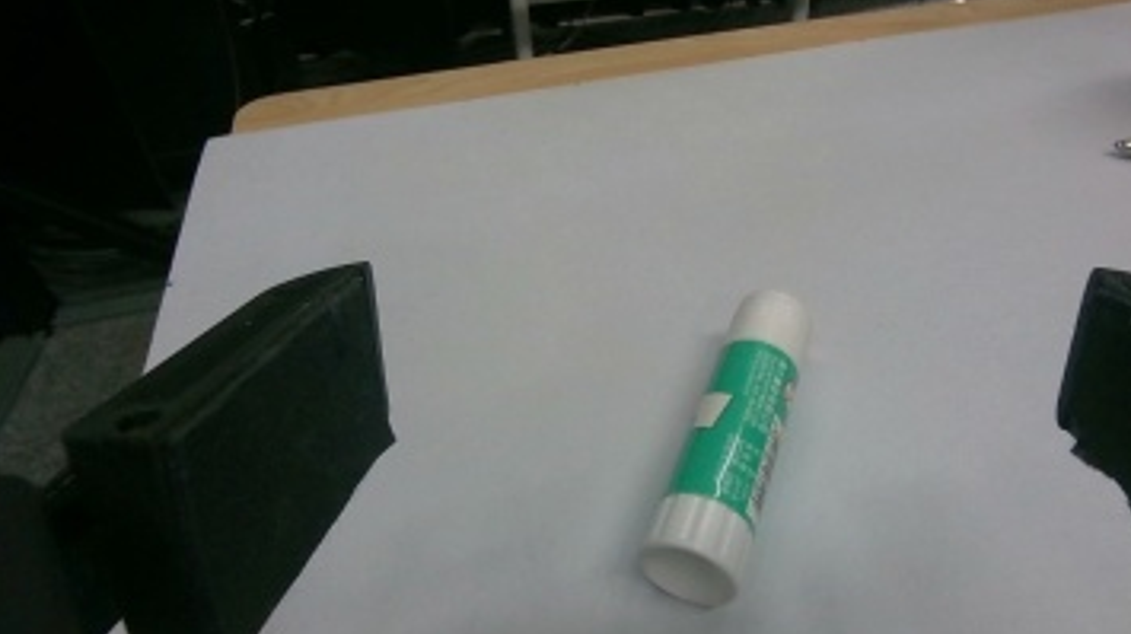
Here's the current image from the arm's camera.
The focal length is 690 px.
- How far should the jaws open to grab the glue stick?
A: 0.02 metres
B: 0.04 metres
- A
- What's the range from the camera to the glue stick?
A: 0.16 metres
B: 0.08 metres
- A
